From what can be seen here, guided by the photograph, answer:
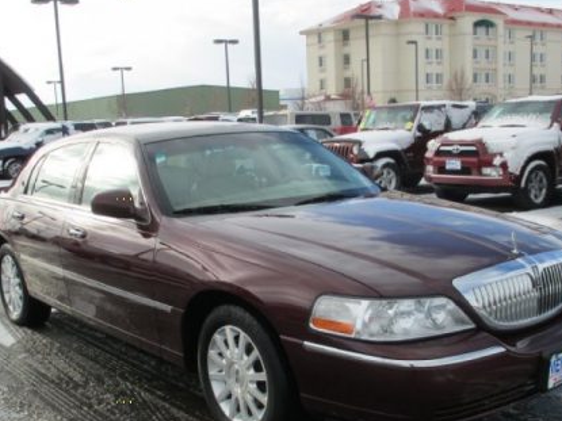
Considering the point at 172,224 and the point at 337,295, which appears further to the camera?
the point at 172,224

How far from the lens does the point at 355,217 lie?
3.88 metres

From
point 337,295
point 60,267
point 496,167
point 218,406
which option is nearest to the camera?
point 337,295

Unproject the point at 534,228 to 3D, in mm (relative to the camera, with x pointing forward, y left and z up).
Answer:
(3948, -1372, -97)

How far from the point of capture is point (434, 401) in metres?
2.89

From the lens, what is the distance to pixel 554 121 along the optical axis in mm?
12376

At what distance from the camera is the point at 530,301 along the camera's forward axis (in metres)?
3.26

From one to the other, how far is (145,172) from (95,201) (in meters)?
0.33

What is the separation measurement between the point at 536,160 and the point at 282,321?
9.62 m

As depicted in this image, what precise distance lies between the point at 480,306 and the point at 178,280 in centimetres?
153

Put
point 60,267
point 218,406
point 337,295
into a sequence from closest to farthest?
point 337,295 < point 218,406 < point 60,267

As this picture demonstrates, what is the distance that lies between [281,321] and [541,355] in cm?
114

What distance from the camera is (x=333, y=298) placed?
3059 mm

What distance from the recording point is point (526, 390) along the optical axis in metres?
3.11

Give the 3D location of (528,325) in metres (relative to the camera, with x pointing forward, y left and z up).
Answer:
(3.22, -1.10, -0.51)

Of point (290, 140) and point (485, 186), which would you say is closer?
point (290, 140)

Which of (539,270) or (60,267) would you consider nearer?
(539,270)

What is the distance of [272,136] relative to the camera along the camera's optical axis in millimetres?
4962

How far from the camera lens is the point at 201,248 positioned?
3.67 metres

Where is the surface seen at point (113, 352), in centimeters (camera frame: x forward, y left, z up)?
(517, 121, -102)

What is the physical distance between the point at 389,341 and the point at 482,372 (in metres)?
0.40

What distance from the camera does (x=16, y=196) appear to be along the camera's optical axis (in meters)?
5.79

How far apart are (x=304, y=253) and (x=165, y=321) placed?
1.00m
